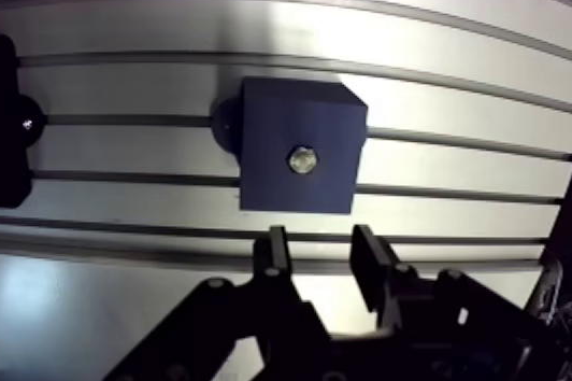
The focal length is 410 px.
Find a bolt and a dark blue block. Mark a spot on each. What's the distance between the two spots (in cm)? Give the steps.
Bolt: at (303, 158), depth ≈ 24.5 cm
Dark blue block: at (301, 113), depth ≈ 23.6 cm
Difference in the image plane ≈ 2.6 cm
Depth difference = 24.5 - 23.6 = 0.9 cm
Straight-line distance = sqrt(difference in the image plane^2 + depth difference^2) = sqrt(2.6^2 + 0.9^2) = 2.8 cm
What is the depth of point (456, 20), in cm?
27.5
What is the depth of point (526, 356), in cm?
9.2
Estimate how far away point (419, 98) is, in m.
0.300
